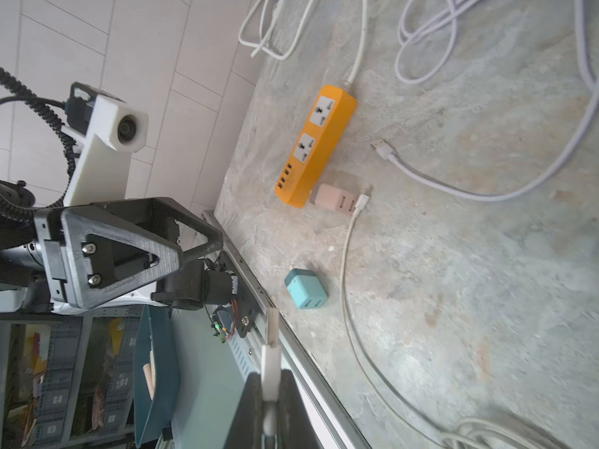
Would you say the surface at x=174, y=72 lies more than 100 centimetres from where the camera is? Nope
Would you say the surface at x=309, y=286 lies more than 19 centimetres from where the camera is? Yep
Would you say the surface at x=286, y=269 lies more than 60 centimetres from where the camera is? Nope
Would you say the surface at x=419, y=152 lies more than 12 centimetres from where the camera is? Yep
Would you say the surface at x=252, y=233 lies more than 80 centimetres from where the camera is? Nope
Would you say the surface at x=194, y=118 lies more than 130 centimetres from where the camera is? Nope
